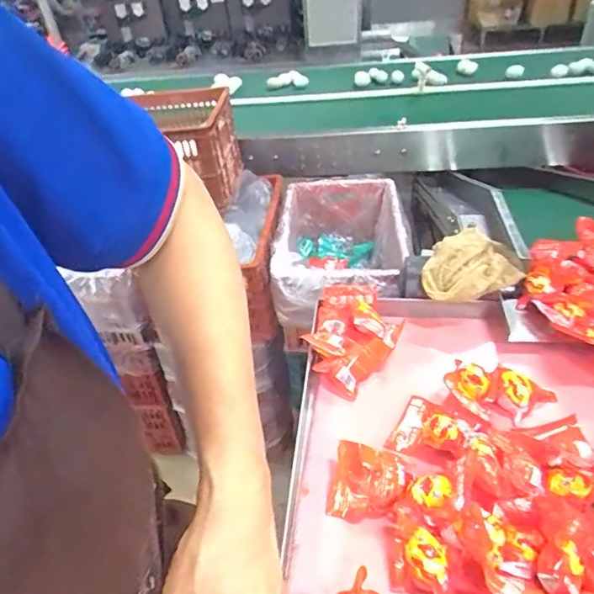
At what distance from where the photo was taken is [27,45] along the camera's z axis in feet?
0.782

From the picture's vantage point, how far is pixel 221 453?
11.43 inches

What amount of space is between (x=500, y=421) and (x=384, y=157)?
1.009 metres

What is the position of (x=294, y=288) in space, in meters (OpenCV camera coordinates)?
(-0.005, -0.020, 1.128)

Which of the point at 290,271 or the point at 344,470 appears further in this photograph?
the point at 290,271

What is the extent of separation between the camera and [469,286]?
85.6 centimetres

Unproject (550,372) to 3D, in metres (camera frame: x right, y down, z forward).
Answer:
(0.408, 0.121, 0.785)

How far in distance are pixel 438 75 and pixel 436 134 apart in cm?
35.5

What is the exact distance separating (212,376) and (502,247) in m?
0.745

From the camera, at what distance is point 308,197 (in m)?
1.483

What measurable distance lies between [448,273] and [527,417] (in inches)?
11.26

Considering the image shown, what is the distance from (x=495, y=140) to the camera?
1343 millimetres

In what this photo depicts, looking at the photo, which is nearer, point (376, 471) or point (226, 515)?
point (226, 515)

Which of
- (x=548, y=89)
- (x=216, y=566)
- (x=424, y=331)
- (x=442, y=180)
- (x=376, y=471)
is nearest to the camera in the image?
(x=216, y=566)

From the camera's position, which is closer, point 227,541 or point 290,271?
point 227,541

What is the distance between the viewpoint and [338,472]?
67.2 cm

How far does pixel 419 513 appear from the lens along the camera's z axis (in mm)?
594

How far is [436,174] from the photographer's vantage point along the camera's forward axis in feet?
5.822

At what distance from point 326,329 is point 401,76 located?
1273mm

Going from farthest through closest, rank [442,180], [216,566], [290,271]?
1. [442,180]
2. [290,271]
3. [216,566]

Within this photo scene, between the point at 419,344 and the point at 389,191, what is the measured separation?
59.8 cm

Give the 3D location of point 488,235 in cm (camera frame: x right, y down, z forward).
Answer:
(37.4, -12.1, 95.2)

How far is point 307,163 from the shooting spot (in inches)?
62.07
